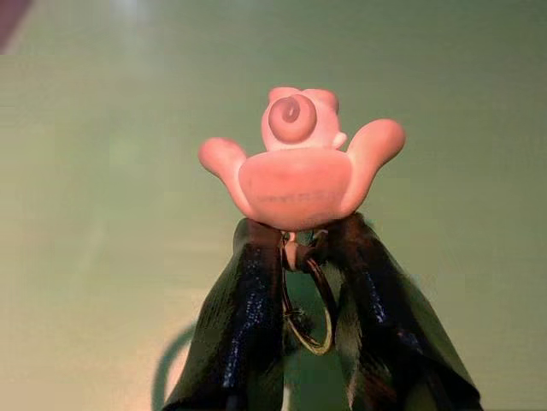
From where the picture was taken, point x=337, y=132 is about 4 in away.
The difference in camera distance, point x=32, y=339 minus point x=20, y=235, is -1 in.
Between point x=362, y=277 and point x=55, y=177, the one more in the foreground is point x=362, y=277.
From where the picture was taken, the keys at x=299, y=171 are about 3 in away.
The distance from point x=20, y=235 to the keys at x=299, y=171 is 7 in.
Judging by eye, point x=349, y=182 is 3 in from the camera.
